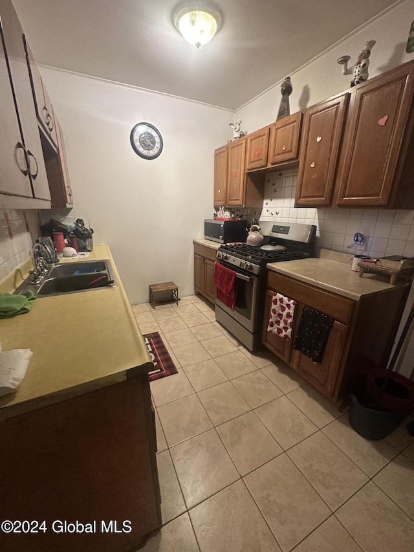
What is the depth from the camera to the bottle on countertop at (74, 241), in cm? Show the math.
Opposite edges: (73, 233), (76, 252)
Actual size across the view: about 20.6 cm
Size in pixels = sqrt((76 - 73)^2 + (252 - 233)^2) = 19 px
Focal length: about 210 px
Depth = focal length * actual size / size in pixels = 210 * 20.6 / 19 = 227.7 cm
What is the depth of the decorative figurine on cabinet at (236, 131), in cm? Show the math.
Opposite edges: (232, 122), (237, 139)
Actual size across the view: about 22.1 cm
Size in pixels = sqrt((237 - 232)^2 + (139 - 122)^2) = 18 px
Depth = focal length * actual size / size in pixels = 210 * 22.1 / 18 = 257.8 cm
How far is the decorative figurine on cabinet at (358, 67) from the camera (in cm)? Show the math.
Opposite edges: (338, 64), (376, 41)
Actual size across the view: about 30.0 cm
Size in pixels = sqrt((376 - 338)^2 + (64 - 41)^2) = 44 px
Depth = focal length * actual size / size in pixels = 210 * 30.0 / 44 = 143.2 cm
